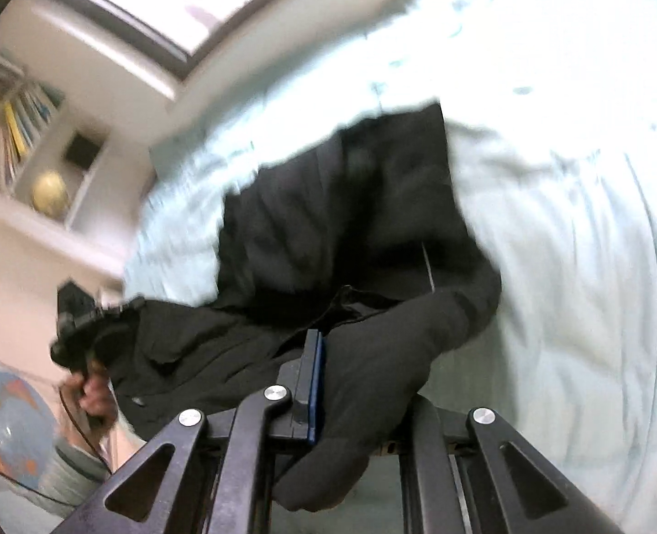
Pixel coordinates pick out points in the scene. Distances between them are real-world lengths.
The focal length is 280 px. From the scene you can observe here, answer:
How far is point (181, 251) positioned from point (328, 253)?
23.39 inches

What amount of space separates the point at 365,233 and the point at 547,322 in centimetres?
22.3

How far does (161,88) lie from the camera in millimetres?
842

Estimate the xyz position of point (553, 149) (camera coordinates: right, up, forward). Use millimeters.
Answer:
(253, 133, 219)

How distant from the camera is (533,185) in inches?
9.20

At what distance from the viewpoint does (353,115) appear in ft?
1.587

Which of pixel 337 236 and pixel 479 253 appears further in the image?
pixel 337 236

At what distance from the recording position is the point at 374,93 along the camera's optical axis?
1.536ft

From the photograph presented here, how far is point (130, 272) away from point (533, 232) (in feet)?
4.339

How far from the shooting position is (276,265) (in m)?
0.348

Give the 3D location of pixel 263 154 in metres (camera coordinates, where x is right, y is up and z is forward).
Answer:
(-0.159, 0.273, 0.626)

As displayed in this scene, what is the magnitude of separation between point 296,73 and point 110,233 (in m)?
1.096

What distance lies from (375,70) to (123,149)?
4.236 ft

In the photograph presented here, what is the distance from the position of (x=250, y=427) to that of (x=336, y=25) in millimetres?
947

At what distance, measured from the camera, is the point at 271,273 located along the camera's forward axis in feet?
1.138

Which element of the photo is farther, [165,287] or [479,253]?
[165,287]

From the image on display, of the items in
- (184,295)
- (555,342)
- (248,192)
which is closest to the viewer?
(555,342)

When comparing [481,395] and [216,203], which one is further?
[216,203]

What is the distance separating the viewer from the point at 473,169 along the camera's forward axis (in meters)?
0.297

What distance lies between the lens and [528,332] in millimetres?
221

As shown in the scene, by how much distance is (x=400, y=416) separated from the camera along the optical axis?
0.075m

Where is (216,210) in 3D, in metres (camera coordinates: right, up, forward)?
(-0.290, 0.145, 0.671)

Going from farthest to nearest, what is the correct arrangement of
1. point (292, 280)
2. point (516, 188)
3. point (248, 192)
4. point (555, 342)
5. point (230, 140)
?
point (230, 140)
point (248, 192)
point (292, 280)
point (516, 188)
point (555, 342)
